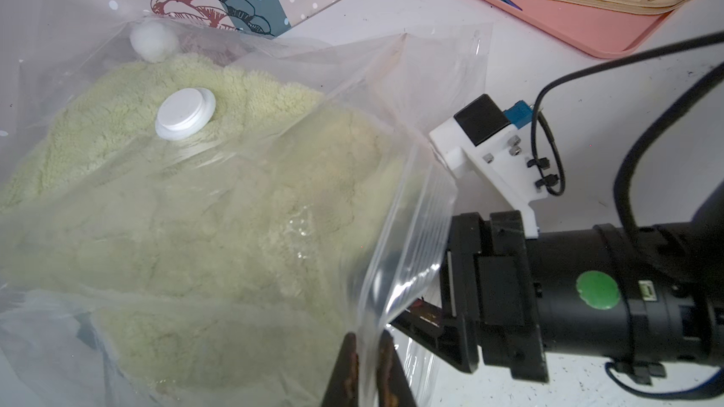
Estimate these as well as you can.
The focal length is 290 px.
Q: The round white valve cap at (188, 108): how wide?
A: ~0.051 m
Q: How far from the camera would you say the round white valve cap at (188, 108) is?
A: ~0.231 m
